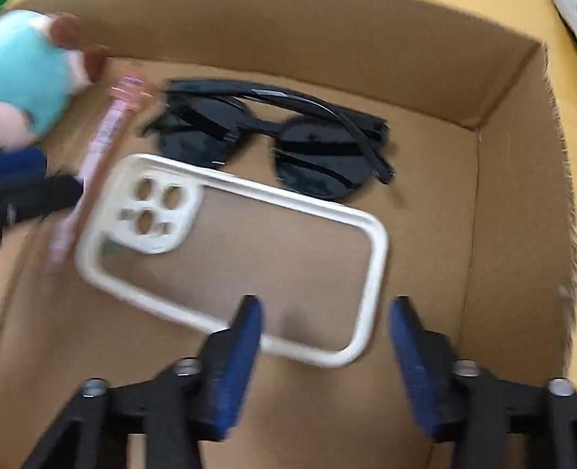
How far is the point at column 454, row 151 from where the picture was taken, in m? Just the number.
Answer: 0.19
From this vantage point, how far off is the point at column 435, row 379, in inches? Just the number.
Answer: 3
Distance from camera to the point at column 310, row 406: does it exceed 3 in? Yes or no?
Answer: yes
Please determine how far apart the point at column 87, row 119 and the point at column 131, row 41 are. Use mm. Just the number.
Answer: 73
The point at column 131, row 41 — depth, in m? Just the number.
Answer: 0.21
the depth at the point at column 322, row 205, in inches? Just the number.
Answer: 7
